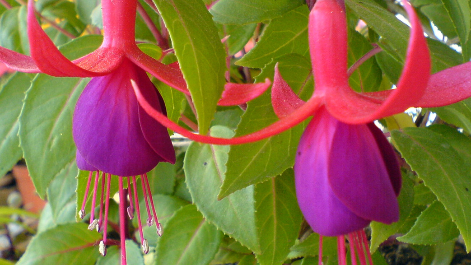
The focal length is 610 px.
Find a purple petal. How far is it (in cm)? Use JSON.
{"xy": [319, 183], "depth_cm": 16.7}
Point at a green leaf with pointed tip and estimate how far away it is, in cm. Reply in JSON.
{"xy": [189, 39], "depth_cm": 16.4}
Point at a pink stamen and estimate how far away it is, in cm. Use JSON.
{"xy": [123, 233], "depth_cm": 20.6}
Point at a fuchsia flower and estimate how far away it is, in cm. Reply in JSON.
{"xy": [114, 99], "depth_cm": 17.2}
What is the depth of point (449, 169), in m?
0.234
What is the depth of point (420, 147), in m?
0.242
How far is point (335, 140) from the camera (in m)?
0.164
